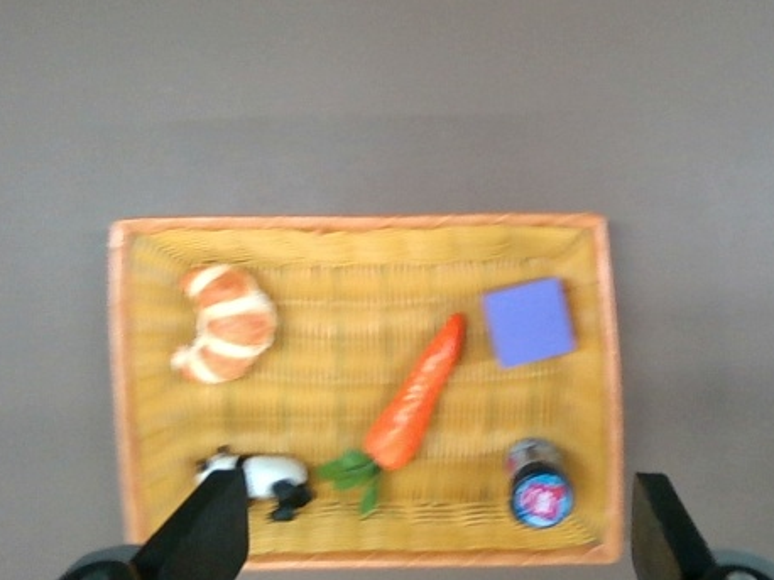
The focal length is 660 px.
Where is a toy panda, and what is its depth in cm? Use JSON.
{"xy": [277, 477], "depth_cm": 55.1}
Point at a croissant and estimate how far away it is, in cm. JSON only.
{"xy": [235, 311], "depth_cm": 53.2}
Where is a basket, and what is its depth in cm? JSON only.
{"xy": [364, 290], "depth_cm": 58.3}
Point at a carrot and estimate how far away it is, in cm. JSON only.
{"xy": [391, 443], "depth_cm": 54.7}
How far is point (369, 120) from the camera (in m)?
0.586
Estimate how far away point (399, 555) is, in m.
0.524
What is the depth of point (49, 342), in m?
0.576
